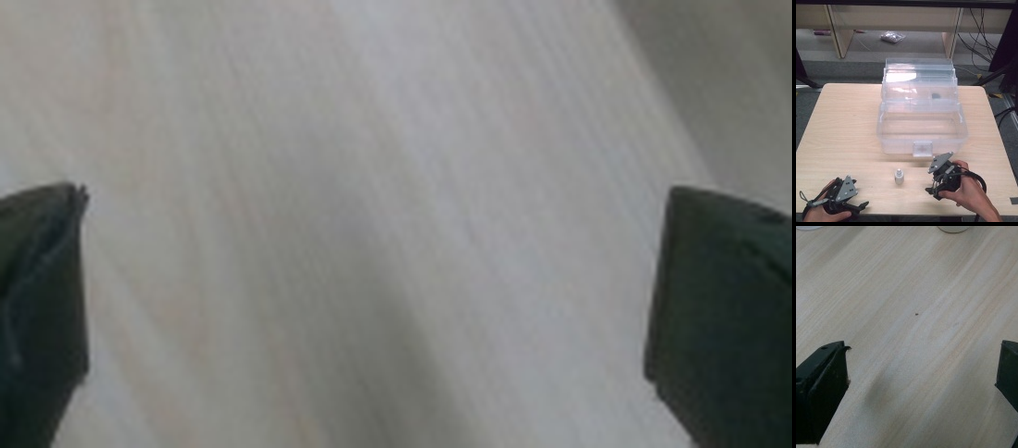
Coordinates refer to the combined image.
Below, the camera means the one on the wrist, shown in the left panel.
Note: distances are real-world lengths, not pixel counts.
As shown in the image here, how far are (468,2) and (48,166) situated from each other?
0.082 meters

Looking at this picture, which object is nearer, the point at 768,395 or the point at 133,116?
the point at 768,395

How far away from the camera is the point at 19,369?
75 millimetres

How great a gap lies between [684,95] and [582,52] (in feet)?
0.066

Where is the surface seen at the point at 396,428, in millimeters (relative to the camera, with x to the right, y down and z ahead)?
(-1, 35, 159)

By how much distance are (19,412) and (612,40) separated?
0.133 m

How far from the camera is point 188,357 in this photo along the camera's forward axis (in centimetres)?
15.5

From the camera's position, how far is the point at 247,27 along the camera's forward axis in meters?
0.165

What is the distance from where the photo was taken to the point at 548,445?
0.162 metres

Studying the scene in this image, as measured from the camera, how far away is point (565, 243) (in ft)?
0.552

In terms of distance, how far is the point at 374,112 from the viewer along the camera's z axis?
167 mm

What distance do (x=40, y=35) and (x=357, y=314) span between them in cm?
7.6

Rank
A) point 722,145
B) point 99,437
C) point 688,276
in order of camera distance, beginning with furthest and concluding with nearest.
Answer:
1. point 722,145
2. point 99,437
3. point 688,276

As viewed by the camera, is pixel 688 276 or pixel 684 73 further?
pixel 684 73

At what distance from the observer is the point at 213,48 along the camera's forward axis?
0.538 ft

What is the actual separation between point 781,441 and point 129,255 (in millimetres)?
107

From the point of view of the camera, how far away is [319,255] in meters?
0.161

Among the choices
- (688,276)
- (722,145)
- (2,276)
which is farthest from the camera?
(722,145)

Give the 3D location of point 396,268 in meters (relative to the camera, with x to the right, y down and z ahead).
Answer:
(-0.001, 0.008, 0.163)

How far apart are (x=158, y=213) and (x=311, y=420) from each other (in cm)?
4.4

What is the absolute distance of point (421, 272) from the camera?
16.3 cm

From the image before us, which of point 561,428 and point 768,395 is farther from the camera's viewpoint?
point 561,428

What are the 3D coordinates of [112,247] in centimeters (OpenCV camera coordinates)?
(-4.9, 0.4, 15.6)
